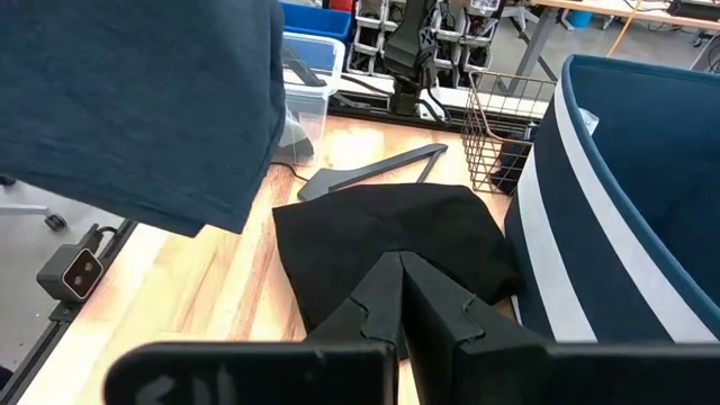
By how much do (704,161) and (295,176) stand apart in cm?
54.8

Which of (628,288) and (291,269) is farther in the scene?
(291,269)

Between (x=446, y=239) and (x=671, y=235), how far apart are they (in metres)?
0.314

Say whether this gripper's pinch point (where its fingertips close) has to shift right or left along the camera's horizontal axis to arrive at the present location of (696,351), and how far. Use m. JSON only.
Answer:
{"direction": "right", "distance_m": 0.021}

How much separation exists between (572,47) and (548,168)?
4.085 meters

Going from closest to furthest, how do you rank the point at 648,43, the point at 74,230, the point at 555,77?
1. the point at 74,230
2. the point at 555,77
3. the point at 648,43

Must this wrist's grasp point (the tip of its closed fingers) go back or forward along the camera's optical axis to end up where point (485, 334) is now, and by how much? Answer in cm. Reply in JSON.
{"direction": "back", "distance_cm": 5.0}

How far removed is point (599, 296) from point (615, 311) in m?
0.019

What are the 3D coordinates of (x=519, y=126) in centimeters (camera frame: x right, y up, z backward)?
(32.3, 16.2, -74.4)

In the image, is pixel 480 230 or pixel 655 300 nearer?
pixel 655 300

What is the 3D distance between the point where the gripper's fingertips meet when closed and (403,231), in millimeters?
349

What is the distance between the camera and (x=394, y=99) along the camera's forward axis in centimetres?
71.9

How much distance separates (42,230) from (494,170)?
1.715 m

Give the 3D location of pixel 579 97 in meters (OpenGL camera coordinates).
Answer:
(0.239, 0.118, -0.394)

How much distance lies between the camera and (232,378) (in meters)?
0.035

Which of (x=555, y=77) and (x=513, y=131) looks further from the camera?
(x=555, y=77)

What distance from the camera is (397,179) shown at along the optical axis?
0.604m

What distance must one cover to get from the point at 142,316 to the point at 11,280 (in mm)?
1346

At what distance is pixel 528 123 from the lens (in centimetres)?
75.9

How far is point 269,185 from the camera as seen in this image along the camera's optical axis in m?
0.565

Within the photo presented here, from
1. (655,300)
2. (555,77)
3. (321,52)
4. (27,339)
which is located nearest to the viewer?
(655,300)

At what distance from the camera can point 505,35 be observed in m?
3.607

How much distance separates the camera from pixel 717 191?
1.453 feet

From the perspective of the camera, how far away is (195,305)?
41.2cm

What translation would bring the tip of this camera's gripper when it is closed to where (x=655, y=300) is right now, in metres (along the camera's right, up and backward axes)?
(0.159, -0.037, -0.098)

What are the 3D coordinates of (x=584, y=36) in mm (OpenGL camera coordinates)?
(2399, 1818, -3872)

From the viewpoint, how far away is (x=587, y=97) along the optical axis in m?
0.395
